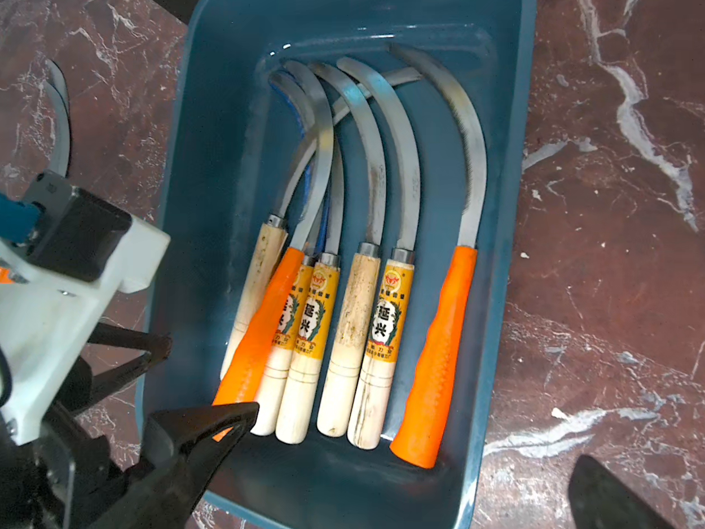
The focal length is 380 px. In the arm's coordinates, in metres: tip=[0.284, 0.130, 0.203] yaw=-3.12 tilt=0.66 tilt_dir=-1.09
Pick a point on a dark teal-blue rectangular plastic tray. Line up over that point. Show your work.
Dark teal-blue rectangular plastic tray: at (225, 100)
Where the gripper would land: (463, 370)
Offset right in the image ≈ -0.189 m
Offset up in the image ≈ 0.199 m
Image right, in the arm's axes = (cos(yaw), sin(yaw)) = (cos(-3.12), sin(-3.12)) = (-1.000, -0.022)
Image up, in the arm's axes = (-sin(yaw), cos(yaw)) = (0.022, -1.000)
Move = offset right × image right + offset up × image up = -0.189 × (-1.000, -0.022) + 0.199 × (0.022, -1.000) = (0.193, -0.195) m
Goal = tip + move = (0.284, 0.130) + (0.193, -0.195) = (0.477, -0.065) m
Length of the move = √(0.193² + (-0.195)²) = 0.274 m
Lined up to begin with (within 0.02 m)? 0.274 ≥ 0.02, so no
